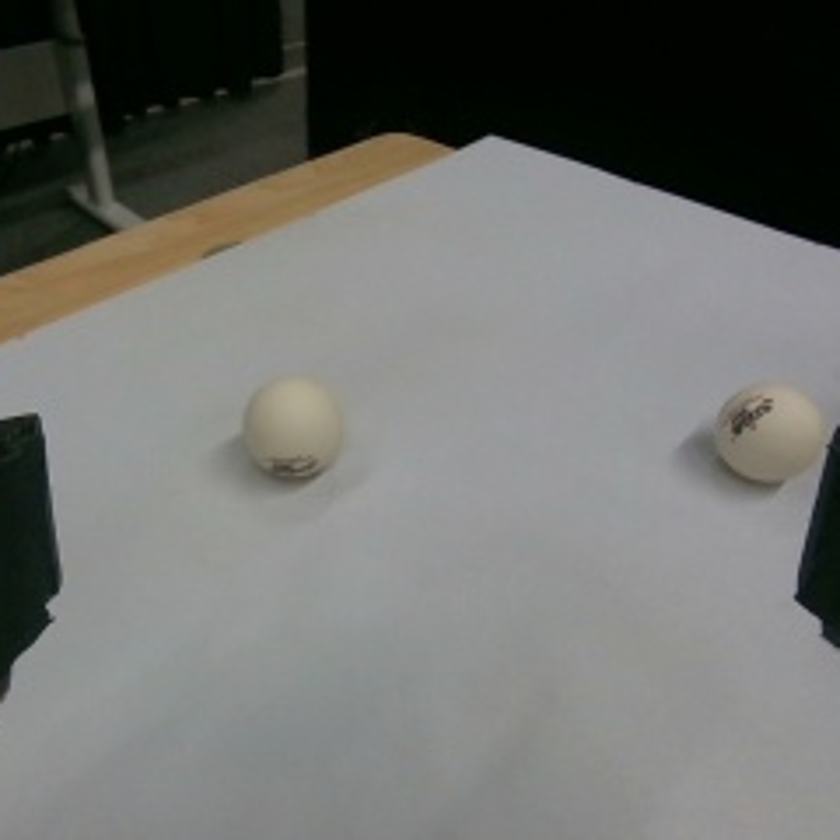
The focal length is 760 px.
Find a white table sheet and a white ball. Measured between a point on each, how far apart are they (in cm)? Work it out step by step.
White table sheet: at (474, 638), depth ~ 25.6 cm
White ball: at (292, 411), depth ~ 29.0 cm
Offset in the image plane ~ 10.0 cm
Depth offset = 29.0 - 25.6 = 3.4 cm
Straight-line distance = sqrt(offset in the image plane**2 + depth offset**2) = sqrt(10.0**2 + 3.4**2) = 10.6 cm
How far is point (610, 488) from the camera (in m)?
0.31
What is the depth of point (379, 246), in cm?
46.2
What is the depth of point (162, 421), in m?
0.34
